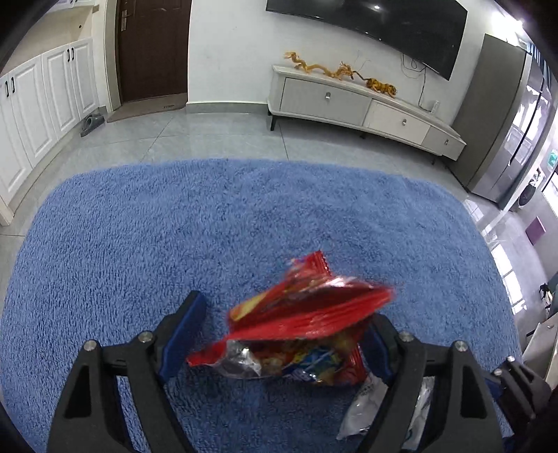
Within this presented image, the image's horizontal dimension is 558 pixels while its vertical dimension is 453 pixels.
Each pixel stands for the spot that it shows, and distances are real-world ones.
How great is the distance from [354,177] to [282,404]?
19.4 cm

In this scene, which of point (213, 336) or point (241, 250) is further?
point (241, 250)

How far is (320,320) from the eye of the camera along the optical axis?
0.078 metres

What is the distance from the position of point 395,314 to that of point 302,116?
133.7cm

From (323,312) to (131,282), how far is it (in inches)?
4.24

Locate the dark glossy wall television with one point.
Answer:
[377,24]

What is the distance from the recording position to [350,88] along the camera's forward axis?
3.360ft

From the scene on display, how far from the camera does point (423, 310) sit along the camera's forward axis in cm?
11.9

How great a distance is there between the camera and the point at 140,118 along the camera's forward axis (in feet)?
4.226

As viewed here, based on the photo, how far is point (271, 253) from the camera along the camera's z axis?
0.130 m

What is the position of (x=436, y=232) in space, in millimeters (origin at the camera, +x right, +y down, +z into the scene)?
(161, -2, 170)

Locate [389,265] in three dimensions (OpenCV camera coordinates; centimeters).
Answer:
(8.2, 2.2, 13.8)

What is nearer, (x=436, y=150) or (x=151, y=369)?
(x=151, y=369)

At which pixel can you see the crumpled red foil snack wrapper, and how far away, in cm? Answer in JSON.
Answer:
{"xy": [307, 309], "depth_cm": 8.3}

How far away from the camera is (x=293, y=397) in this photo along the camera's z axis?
8.2cm

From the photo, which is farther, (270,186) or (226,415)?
(270,186)

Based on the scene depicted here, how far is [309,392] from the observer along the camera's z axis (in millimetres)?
84

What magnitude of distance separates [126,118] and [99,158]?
63.4 centimetres

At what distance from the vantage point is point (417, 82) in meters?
1.135
